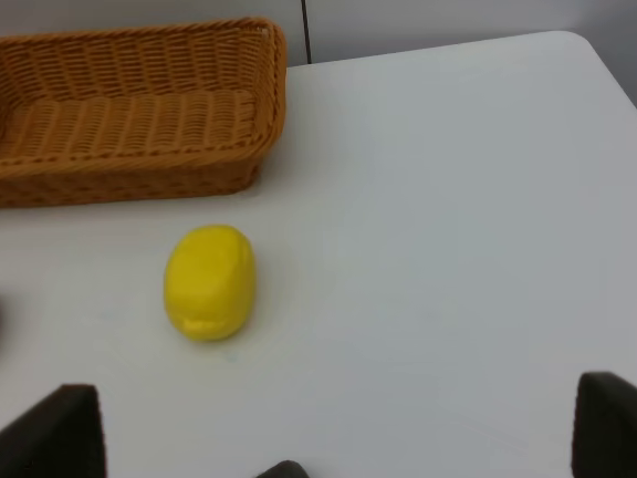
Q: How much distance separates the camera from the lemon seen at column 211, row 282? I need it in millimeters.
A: Around 418 mm
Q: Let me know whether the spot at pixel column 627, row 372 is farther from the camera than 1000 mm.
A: Nope
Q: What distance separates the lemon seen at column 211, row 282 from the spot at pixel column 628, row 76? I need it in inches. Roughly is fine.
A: Around 22 in
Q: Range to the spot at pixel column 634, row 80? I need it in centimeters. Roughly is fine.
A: Around 74 cm
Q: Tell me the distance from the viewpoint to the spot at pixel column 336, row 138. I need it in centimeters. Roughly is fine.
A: Around 59 cm
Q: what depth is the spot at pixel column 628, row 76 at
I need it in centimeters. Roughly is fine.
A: Around 74 cm
